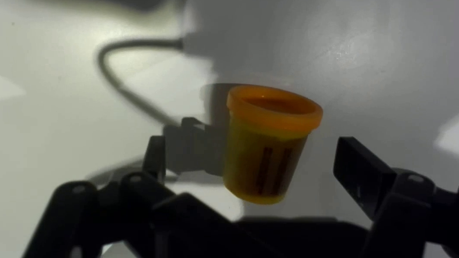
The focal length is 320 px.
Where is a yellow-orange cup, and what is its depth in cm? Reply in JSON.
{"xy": [275, 116], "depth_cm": 15.8}
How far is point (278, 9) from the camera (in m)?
0.189
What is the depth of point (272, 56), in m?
0.195
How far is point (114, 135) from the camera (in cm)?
20.8
